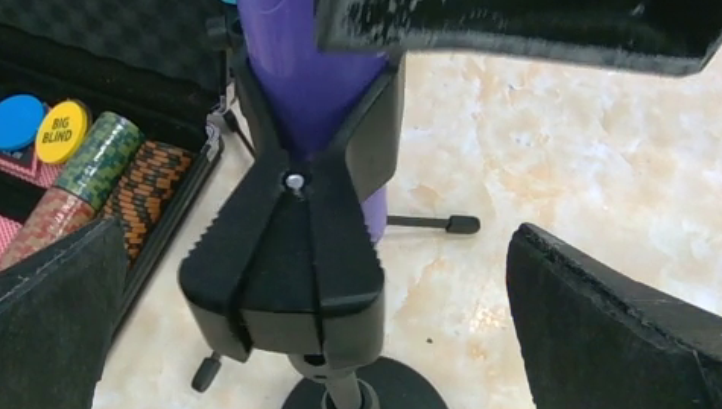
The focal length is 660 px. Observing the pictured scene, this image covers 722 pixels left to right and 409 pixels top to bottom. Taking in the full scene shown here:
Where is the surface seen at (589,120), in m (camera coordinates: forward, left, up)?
(0.499, -0.168, 0.063)

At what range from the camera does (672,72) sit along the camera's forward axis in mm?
126

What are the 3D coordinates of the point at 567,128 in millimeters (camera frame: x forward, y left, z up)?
(498, -152, 57)

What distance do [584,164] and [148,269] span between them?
0.316 m

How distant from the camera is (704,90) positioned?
1.661 ft

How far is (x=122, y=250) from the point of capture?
152 millimetres

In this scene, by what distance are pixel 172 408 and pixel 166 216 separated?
125 millimetres

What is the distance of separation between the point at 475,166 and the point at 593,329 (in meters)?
0.386

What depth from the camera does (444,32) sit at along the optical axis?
10.6 cm

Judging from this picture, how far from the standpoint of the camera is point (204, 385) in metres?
0.417

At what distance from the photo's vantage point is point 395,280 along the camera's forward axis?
0.451 metres

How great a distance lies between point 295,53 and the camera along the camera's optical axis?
143mm

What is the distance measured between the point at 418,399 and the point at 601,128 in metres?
0.242

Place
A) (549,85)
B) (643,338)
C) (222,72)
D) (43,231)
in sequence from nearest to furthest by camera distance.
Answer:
(643,338) < (43,231) < (222,72) < (549,85)

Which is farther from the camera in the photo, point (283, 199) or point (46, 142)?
point (46, 142)

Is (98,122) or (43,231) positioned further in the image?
(98,122)

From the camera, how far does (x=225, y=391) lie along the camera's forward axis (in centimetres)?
42.2

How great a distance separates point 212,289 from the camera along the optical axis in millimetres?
131

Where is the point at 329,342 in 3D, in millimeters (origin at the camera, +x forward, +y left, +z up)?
(135, 7, -28)

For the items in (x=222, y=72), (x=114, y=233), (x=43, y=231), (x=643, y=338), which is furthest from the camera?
(x=222, y=72)

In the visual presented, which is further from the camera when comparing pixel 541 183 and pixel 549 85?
pixel 549 85

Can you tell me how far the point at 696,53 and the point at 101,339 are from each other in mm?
129

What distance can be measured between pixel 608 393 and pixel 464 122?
1.355 ft
